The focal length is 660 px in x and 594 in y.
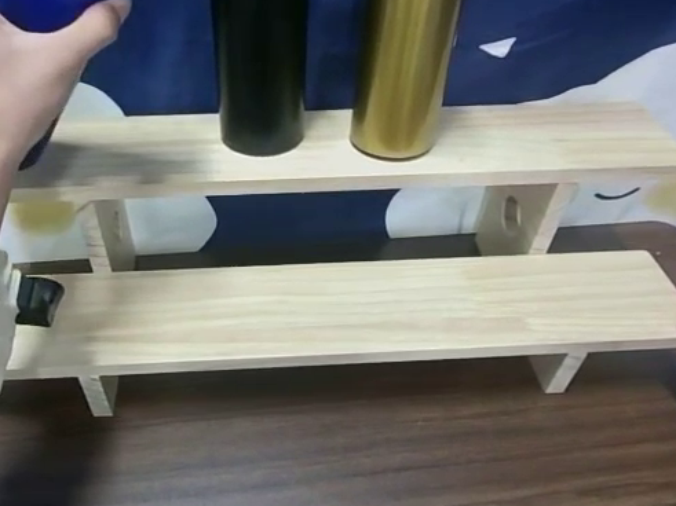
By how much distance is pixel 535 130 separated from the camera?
0.531m

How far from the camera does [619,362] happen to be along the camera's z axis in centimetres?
59.3

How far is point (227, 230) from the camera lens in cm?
64.3

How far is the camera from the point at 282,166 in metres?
0.485

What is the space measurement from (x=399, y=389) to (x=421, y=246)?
22.1 cm

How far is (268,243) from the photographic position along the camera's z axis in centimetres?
67.0

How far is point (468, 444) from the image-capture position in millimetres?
517

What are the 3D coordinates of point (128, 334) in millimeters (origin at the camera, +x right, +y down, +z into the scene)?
(-157, 68, 483)

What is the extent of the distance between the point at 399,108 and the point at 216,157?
141 millimetres

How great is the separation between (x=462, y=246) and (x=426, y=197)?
0.292ft

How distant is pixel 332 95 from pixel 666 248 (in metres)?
0.409

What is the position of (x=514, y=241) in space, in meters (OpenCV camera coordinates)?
(0.157, -0.012, 0.608)

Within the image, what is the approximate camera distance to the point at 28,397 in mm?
530

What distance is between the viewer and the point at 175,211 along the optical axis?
617mm

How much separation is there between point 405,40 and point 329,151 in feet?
0.353

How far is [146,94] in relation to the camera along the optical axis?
21.51 inches

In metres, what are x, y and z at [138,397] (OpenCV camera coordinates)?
(-0.164, 0.132, 0.532)

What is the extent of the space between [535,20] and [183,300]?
1.160 ft
